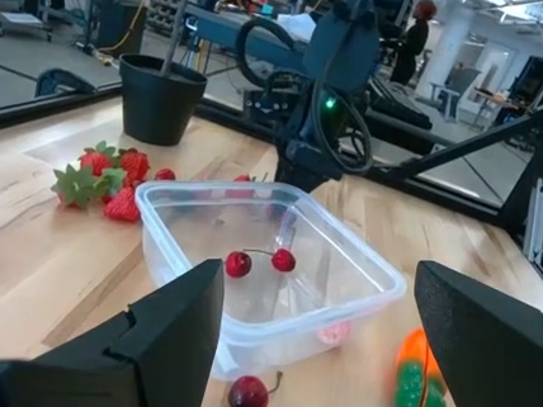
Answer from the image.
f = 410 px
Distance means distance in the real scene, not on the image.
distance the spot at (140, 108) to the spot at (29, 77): 2745 mm
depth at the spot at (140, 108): 537 mm
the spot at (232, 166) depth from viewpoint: 587 mm
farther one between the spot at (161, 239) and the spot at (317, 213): the spot at (317, 213)
